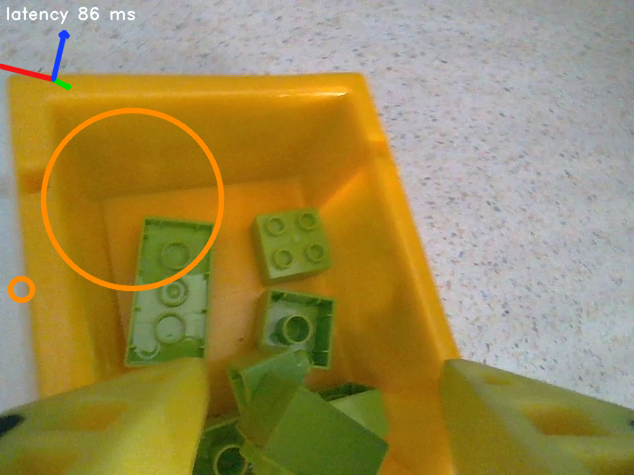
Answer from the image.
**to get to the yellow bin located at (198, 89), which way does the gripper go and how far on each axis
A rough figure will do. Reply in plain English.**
Roughly 4 cm left, 6 cm up and 7 cm forward.

